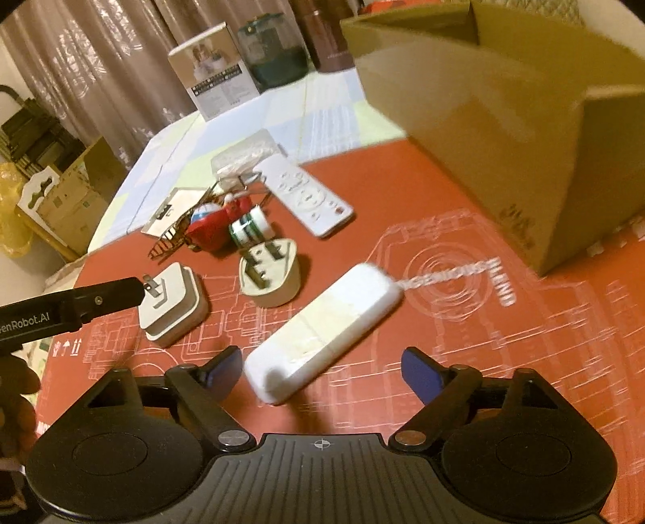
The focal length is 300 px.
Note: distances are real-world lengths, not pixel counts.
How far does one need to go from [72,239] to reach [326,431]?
1.470 meters

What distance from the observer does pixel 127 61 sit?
101.7cm

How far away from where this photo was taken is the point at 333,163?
1.026 ft

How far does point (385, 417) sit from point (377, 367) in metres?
0.032

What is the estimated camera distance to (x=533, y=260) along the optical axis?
165 millimetres

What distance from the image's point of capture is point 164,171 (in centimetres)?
47.7

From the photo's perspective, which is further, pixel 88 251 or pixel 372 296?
pixel 88 251

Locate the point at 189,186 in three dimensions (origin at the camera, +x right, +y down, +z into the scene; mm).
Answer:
(-185, -129, 380)

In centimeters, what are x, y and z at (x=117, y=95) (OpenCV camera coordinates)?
(-113.0, -101.7, 115.2)

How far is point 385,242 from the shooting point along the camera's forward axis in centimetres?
22.8

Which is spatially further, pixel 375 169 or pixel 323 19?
pixel 323 19

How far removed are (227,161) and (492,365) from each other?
0.352m

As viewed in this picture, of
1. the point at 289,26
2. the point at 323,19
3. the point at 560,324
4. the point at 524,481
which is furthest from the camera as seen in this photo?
the point at 289,26

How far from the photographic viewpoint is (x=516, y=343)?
15.2 centimetres

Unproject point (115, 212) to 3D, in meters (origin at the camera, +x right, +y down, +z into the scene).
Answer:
(-0.397, -0.128, 0.471)

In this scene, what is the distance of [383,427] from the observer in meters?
0.154

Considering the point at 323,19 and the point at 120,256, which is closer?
the point at 120,256

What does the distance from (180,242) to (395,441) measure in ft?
1.079

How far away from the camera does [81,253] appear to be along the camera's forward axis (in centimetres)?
110.0

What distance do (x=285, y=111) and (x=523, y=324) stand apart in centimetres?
45.9

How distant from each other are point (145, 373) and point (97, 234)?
0.382 metres

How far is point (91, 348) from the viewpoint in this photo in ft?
0.913

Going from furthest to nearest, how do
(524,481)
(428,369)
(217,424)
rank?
(428,369) > (217,424) > (524,481)
